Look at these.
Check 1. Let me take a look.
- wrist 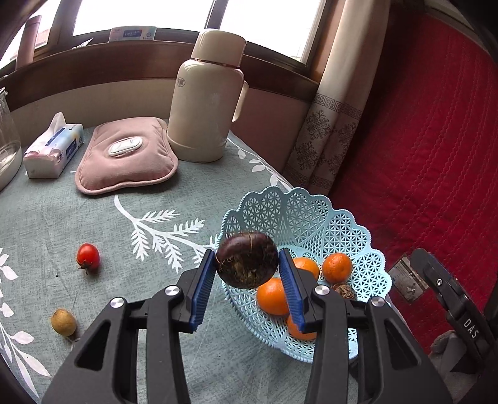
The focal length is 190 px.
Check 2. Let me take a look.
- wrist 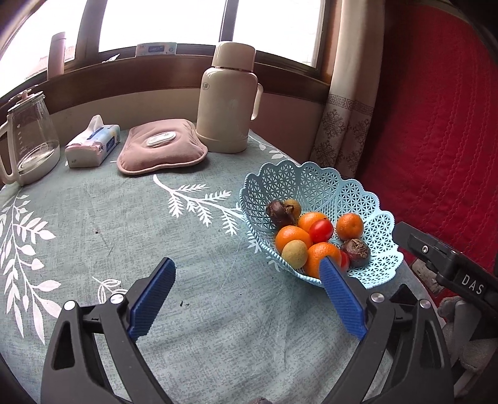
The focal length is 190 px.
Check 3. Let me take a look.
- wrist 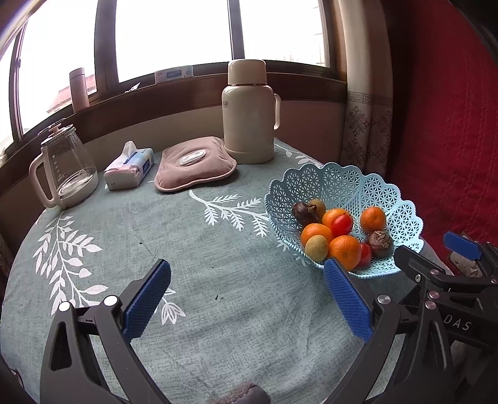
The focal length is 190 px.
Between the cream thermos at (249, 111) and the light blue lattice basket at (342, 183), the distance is 9.6 in.
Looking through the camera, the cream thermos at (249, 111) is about 14.9 in away.
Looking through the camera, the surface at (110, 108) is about 17.4 in away.
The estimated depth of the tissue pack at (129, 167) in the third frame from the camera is 14.3 in.
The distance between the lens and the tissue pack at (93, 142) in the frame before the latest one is 10.7 in.
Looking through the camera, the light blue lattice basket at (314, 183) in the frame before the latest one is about 11.7 in away.
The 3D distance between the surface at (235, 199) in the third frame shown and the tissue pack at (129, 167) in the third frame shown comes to 10.1 in.
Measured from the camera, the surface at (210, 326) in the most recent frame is 6.1 in away.
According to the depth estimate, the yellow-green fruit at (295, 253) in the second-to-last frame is 6.7 in from the camera.
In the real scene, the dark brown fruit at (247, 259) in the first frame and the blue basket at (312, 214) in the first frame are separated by 7.3 in, point to point.
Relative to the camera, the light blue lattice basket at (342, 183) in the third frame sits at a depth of 11.6 in.
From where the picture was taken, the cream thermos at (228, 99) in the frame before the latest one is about 13.4 in away.
